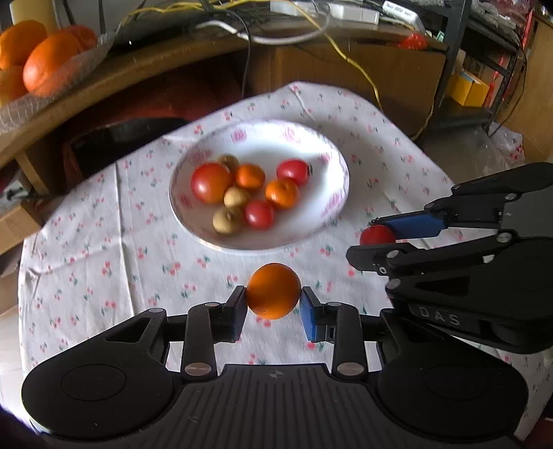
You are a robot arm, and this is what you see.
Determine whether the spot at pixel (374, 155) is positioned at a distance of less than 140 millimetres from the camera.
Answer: no
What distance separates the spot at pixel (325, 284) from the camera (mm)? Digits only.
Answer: 224
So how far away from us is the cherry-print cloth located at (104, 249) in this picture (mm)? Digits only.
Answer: 242
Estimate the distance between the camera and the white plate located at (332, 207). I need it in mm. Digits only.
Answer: 235
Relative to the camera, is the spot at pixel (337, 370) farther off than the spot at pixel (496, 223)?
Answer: no
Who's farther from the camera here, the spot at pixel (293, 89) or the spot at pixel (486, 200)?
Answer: spot at pixel (293, 89)
